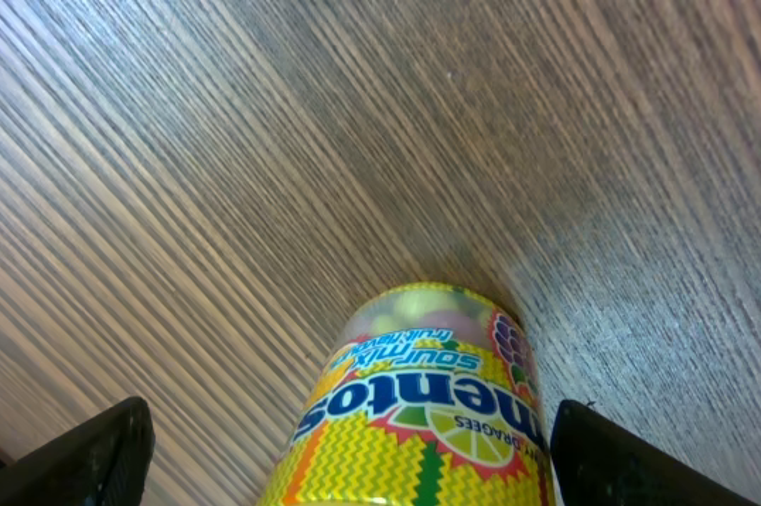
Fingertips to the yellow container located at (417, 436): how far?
0.8 inches

